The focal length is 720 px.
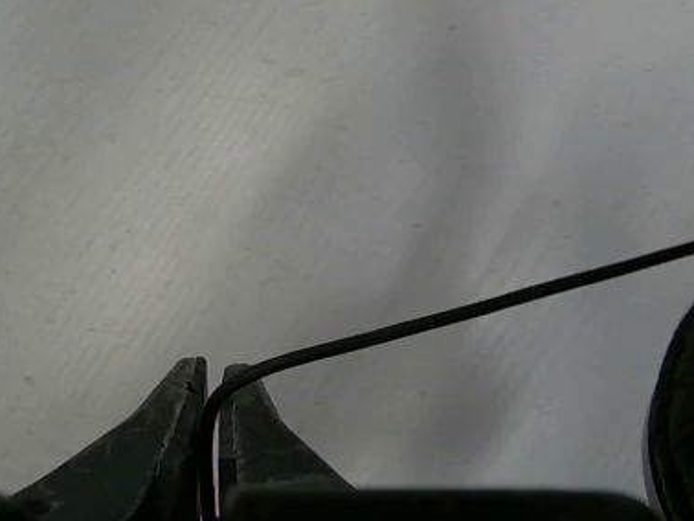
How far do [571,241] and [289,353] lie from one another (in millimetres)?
92

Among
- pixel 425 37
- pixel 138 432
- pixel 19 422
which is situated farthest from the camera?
pixel 425 37

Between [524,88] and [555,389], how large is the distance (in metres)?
0.091

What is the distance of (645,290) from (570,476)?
2.37 inches

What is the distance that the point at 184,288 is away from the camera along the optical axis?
19.9 cm

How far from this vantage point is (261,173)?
20.9 centimetres

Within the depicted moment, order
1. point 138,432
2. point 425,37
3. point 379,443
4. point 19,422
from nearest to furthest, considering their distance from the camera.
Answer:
point 138,432, point 19,422, point 379,443, point 425,37

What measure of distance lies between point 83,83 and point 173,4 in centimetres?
3.6

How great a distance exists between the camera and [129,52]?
0.205 m

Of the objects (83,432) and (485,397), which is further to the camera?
(485,397)

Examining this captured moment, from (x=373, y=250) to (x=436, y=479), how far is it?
68 mm

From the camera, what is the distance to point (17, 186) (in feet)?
0.631

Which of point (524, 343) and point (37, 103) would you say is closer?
point (37, 103)

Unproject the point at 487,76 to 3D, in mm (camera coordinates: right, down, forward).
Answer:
(41, -55, 229)

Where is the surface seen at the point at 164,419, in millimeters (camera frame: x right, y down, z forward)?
(-27, 24, 105)

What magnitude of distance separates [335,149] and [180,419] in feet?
0.384

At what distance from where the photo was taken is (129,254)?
0.197 meters

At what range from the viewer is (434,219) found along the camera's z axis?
0.717 ft

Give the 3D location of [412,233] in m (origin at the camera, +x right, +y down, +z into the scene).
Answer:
(0.018, -0.008, 0.216)

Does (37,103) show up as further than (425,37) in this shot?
No

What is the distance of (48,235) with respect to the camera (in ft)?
0.631

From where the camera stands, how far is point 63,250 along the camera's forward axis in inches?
7.59

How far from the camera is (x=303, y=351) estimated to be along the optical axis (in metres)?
0.204
